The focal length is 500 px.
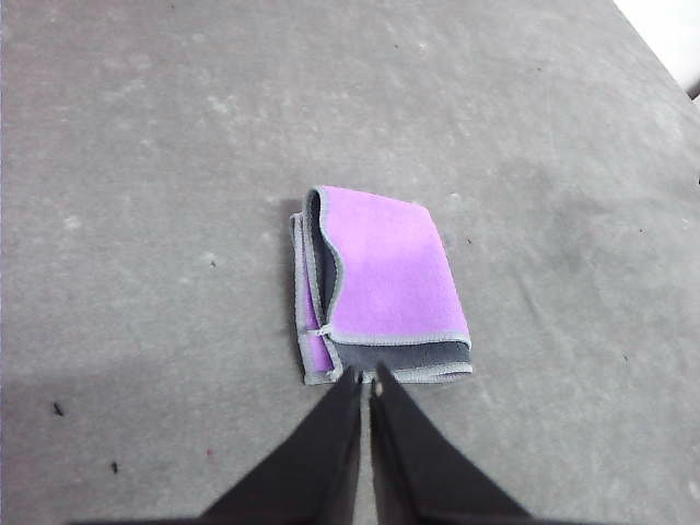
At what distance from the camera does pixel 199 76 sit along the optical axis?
388 millimetres

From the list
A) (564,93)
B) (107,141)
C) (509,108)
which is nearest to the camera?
(107,141)

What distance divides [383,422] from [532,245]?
391 millimetres

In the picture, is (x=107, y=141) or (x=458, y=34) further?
(x=458, y=34)

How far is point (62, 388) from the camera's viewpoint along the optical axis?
0.797 feet

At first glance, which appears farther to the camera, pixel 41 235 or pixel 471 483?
pixel 41 235

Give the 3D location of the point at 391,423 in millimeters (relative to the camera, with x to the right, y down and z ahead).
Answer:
(5, 31, 96)

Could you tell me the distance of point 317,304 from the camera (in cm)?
30.8

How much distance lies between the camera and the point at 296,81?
0.434 m

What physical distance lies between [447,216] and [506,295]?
8.4 cm

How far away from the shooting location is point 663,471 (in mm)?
385

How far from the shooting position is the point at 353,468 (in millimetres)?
102

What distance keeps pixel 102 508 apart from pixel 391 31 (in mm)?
503

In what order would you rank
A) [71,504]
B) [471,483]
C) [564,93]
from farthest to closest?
1. [564,93]
2. [71,504]
3. [471,483]

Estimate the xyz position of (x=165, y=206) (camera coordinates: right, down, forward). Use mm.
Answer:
(-127, -35, 318)

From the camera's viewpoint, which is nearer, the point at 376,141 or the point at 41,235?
the point at 41,235

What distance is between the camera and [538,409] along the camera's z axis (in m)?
0.364

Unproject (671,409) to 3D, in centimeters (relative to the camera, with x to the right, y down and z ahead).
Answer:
(26.1, 12.6, 42.5)

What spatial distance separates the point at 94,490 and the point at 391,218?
23.2 cm

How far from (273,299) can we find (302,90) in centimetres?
20.8

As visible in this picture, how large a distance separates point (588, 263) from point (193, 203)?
36.5 centimetres

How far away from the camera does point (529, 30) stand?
0.701m

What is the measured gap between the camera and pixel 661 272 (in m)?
0.527
